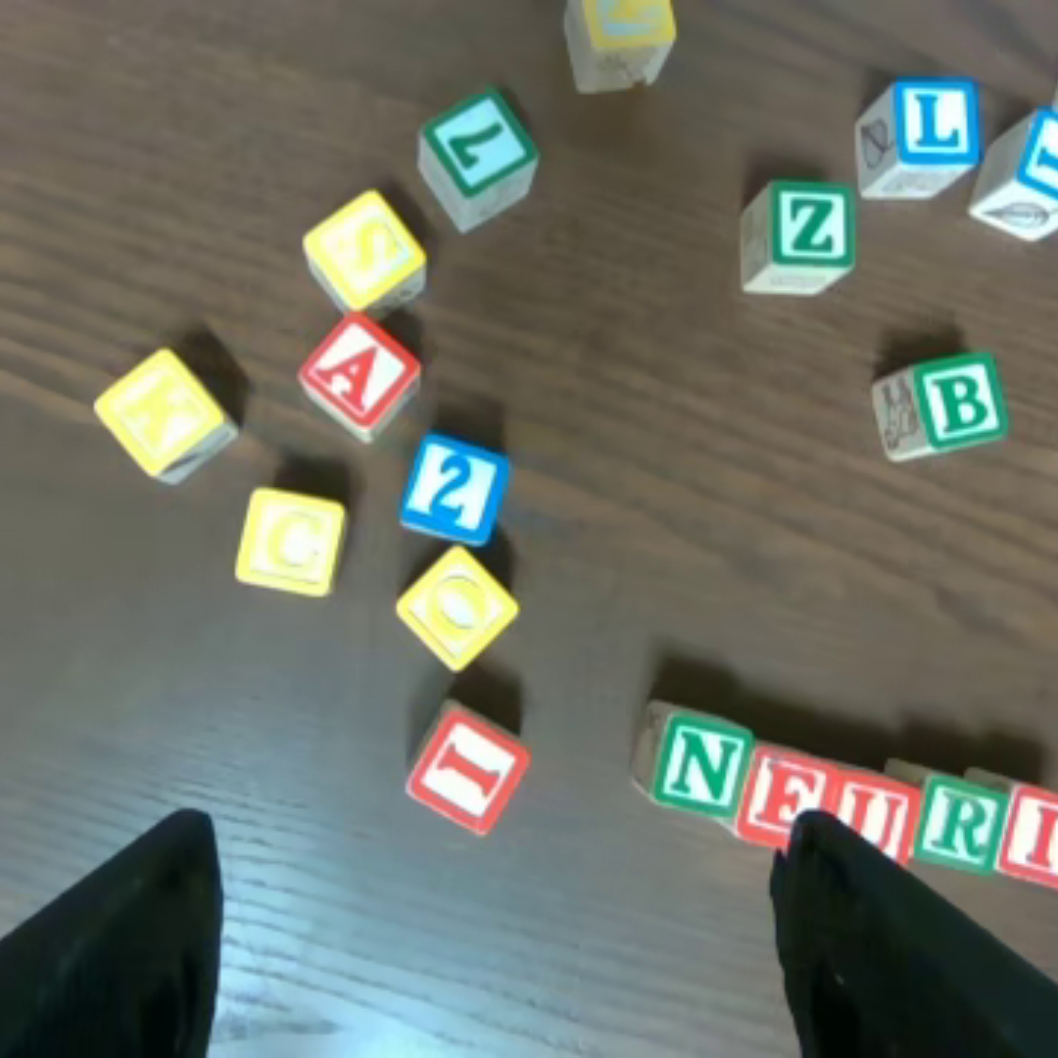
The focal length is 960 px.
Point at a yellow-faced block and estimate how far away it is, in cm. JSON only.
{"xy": [456, 606], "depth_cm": 30.6}
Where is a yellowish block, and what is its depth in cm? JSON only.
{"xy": [362, 251], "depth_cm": 31.0}
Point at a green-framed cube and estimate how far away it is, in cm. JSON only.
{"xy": [474, 142], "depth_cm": 31.5}
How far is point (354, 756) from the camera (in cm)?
33.0
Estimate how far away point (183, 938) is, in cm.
8.5
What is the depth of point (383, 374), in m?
0.31
